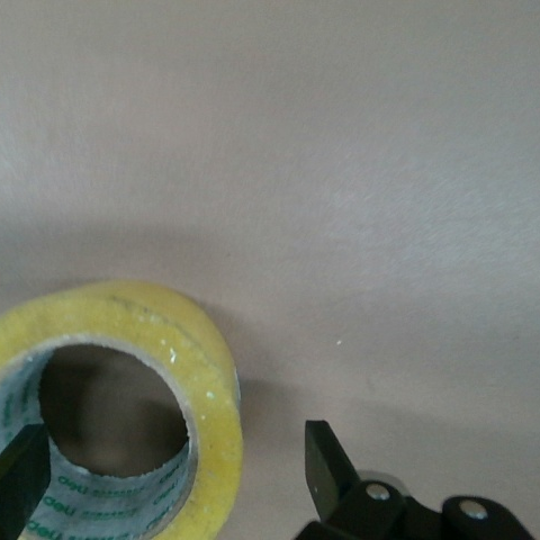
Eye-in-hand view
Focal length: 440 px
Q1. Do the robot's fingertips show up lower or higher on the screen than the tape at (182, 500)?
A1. Higher.

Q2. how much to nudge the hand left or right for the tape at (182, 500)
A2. Right by 0.003 metres.

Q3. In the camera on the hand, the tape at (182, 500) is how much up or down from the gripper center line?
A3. Down by 0.014 metres.

